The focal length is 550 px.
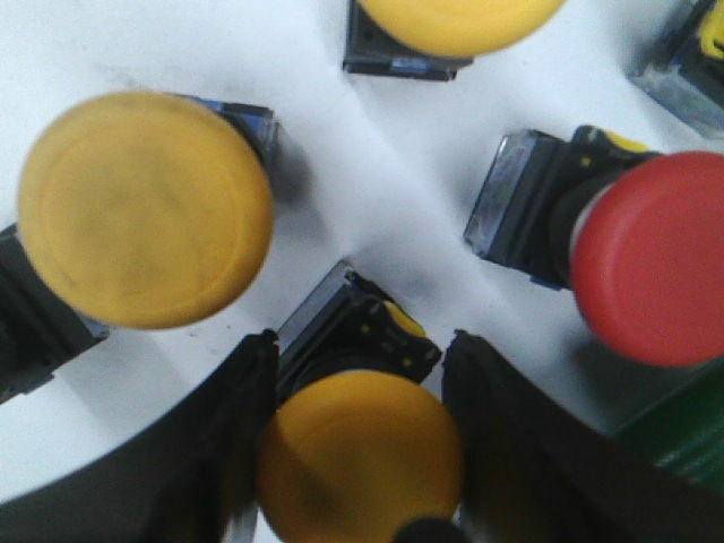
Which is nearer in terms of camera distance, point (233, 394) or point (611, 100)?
point (233, 394)

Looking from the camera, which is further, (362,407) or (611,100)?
(611,100)

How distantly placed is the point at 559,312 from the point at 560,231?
0.229 ft

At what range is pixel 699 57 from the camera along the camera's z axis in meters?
0.132

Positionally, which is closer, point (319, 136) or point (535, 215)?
point (535, 215)

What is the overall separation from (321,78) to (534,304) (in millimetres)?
95

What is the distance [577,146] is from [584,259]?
1.61 inches

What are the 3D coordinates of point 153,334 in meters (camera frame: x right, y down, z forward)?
(-0.063, 0.026, 0.167)

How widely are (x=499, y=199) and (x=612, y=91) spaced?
0.167 feet

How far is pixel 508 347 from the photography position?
7.03 inches

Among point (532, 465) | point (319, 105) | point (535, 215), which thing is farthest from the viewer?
point (319, 105)

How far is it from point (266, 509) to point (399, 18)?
8.4cm

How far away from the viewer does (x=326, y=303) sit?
0.458 ft

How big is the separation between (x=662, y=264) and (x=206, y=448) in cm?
7.7

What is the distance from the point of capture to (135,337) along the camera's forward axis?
16.7 cm

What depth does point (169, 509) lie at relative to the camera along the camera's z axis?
6.2 centimetres

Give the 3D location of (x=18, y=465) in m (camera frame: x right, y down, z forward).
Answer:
(-0.106, 0.068, 0.172)

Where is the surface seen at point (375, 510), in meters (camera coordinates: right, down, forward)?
(0.002, 0.045, 0.095)

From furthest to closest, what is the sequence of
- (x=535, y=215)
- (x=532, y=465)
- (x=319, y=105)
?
1. (x=319, y=105)
2. (x=535, y=215)
3. (x=532, y=465)

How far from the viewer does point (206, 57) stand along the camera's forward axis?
0.496 feet

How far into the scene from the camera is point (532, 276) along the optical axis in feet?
0.465

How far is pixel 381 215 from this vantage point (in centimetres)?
16.5

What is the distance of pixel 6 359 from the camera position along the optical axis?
116mm
